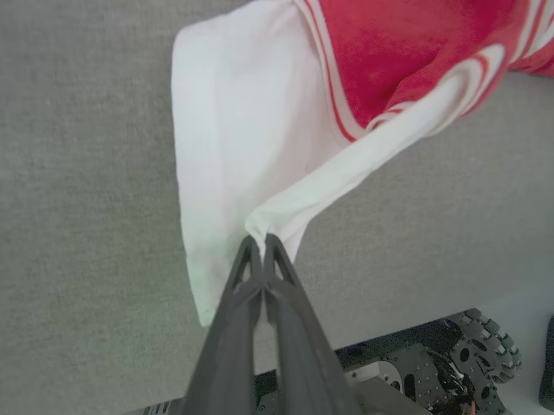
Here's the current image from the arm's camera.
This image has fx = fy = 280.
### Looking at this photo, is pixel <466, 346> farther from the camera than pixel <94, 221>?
Yes

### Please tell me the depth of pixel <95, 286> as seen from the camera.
The camera sees pixel <95, 286> at a depth of 128 millimeters.

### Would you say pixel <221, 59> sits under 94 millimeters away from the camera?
No

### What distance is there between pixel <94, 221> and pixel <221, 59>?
The distance separating pixel <94, 221> and pixel <221, 59> is roughly 93 millimeters.

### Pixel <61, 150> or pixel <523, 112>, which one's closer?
The nearer to the camera, of pixel <523, 112> and pixel <61, 150>, is pixel <61, 150>.

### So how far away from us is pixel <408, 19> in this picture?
The distance from the camera to pixel <408, 19> comes out to 149 millimeters.

